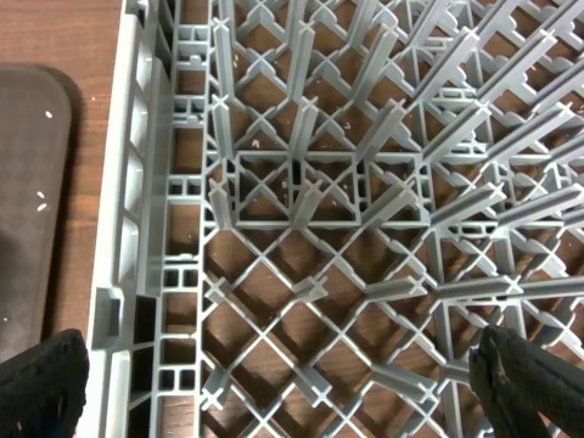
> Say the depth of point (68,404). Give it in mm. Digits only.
85
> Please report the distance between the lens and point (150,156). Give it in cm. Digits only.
25.1
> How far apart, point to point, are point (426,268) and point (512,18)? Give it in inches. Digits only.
10.0
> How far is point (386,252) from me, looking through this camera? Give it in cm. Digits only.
30.5
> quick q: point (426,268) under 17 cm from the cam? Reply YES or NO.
NO
